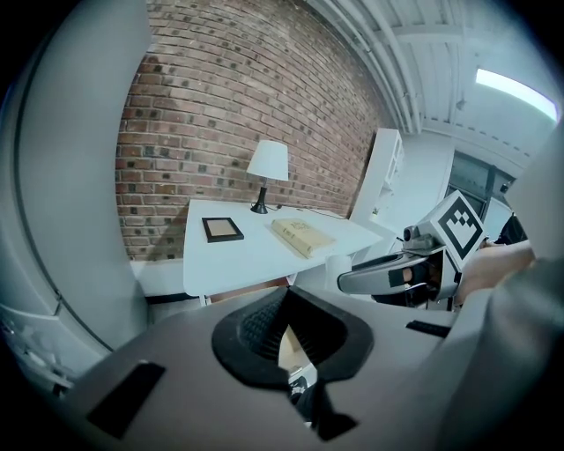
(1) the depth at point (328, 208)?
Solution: Approx. 140.2cm.
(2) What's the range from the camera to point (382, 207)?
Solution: Approx. 190.2cm.
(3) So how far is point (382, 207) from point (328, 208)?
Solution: Approx. 124.4cm.
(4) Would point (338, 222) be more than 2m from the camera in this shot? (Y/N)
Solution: N.
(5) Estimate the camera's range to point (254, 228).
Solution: Approx. 51.2cm.
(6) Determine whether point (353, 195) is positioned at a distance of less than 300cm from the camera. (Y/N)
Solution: Y.
